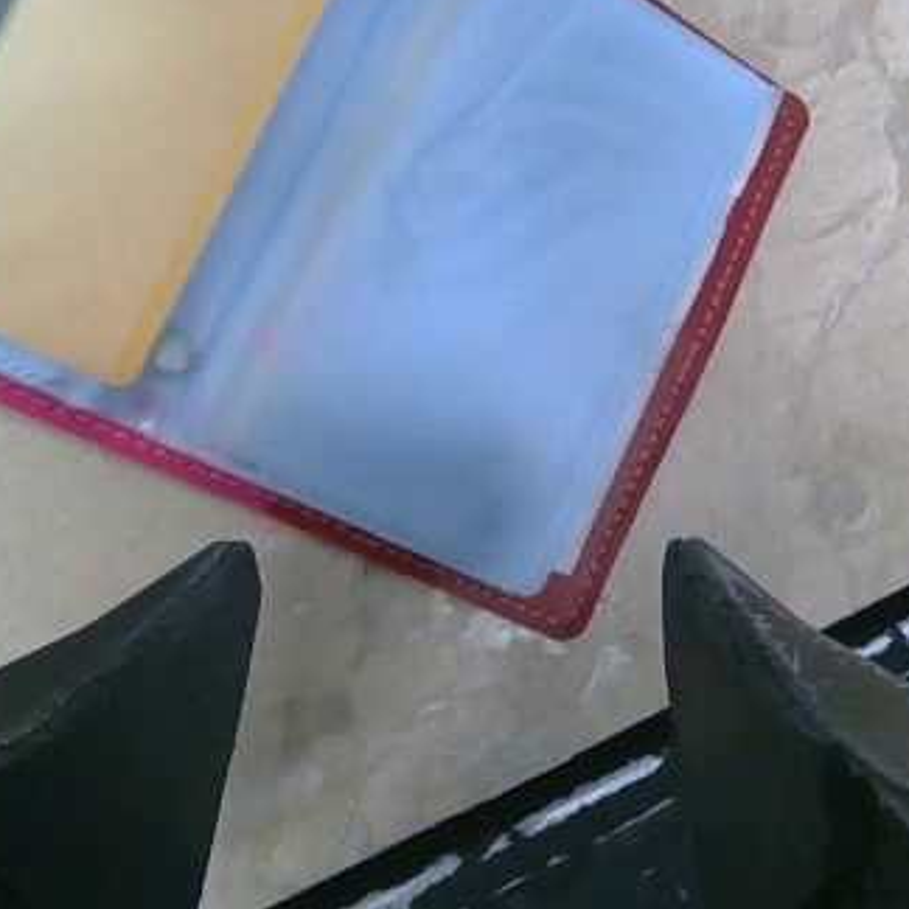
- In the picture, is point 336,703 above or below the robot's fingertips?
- below
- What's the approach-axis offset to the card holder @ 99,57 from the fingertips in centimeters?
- about 4.9cm
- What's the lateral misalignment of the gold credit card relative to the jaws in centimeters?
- left by 5.4cm
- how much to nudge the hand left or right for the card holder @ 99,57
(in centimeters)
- left by 4.7cm
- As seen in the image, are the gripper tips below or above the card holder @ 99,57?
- below
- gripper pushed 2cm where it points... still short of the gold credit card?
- yes
